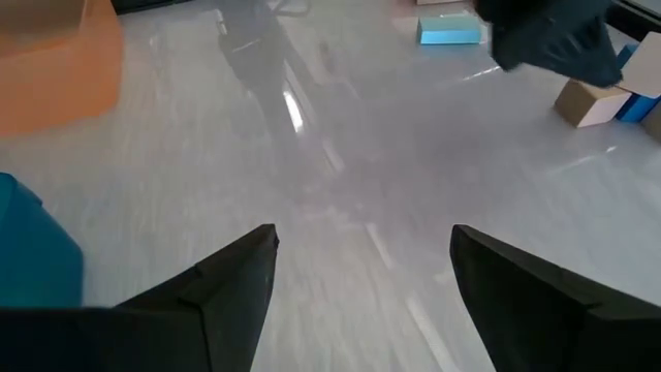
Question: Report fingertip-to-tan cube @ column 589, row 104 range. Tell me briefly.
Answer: Distance is 25.8 cm.

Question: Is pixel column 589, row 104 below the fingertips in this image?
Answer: No.

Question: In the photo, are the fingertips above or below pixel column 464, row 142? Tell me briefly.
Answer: In the photo, the fingertips are below pixel column 464, row 142.

